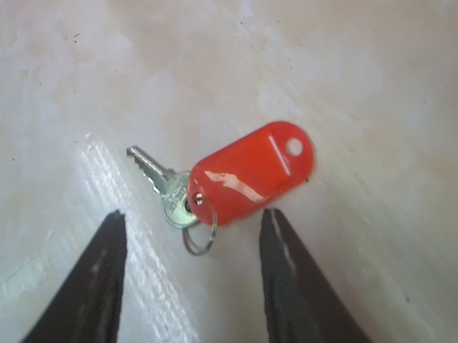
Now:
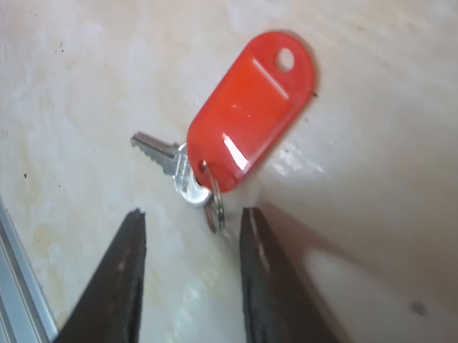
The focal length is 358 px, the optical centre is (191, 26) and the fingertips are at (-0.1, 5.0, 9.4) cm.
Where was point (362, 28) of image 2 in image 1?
[352, 150]
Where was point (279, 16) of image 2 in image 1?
[298, 115]
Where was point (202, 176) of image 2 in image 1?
[193, 205]
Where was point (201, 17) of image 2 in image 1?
[234, 85]
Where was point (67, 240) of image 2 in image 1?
out of view
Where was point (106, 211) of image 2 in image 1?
[67, 203]
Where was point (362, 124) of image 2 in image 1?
[332, 212]
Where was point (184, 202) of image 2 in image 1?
[166, 220]
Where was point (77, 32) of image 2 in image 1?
[100, 34]
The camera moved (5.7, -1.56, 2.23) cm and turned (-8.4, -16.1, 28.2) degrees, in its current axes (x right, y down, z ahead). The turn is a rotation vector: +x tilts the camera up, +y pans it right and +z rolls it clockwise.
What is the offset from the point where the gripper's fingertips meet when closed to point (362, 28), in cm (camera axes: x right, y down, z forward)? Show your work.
Same point in image 1: (352, 150)
Lens distortion: small
Without the rotation = (352, 150) rotated by (8.4, 16.1, -28.2) degrees = (522, -18)
Shift in x = 522 − 362 = 160 px
Pixels from centre = 522 − 191 = 331 px
Depth = (focal length × move right − pixels from centre × move ahead) / shift = (358 × 5.7 − 331 × 2.23) / 160 = (2040.6 − 738.13) / 160 = 1302.47 / 160 = 8.1 cm
Right of the camera = (x − centre x) × depth / focal length = (362 − 191) × 8.1 / 358 = 3.9 cm
Down from the camera = (y − centre y) × depth / focal length = (28 − 26) × 8.1 / 358 = 0.0 cm
Offset = (right, down, depth) − fingertips = (3.9, 0.0, 8.1) − (-0.1, 5.0, 9.4) = (4.0, -5.0, -1.3) cm
Between the fingers? no
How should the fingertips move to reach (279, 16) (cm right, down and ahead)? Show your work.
Same point in image 1: (298, 115)
Lens distortion: small
Without the rotation = (298, 115) rotated by (8.4, 16.1, -28.2) degrees = (436, -24)
Shift in x = 436 − 279 = 157 px
Pixels from centre = 436 − 191 = 245 px
Depth = (focal length × move right − pixels from centre × move ahead) / shift = (358 × 5.7 − 245 × 2.23) / 157 = (2040.6 − 546.35) / 157 = 1494.25 / 157 = 9.5 cm
Right of the camera = (x − centre x) × depth / focal length = (279 − 191) × 9.5 / 358 = 2.3 cm
Down from the camera = (y − centre y) × depth / focal length = (16 − 26) × 9.5 / 358 = -0.3 cm
Offset = (right, down, depth) − fingertips = (2.3, -0.3, 9.5) − (-0.1, 5.0, 9.4) = (2.4, -5.3, 0.1) cm
Between the fingers? no
